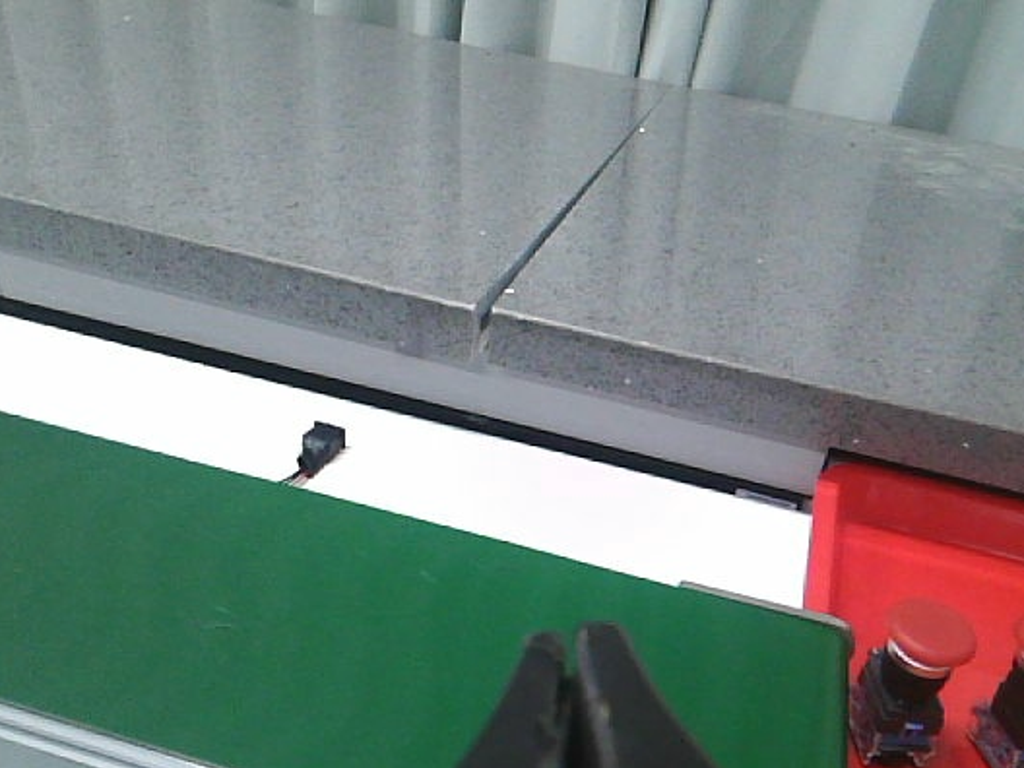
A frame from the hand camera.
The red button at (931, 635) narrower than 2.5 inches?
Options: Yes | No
Yes

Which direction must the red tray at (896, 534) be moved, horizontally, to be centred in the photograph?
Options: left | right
left

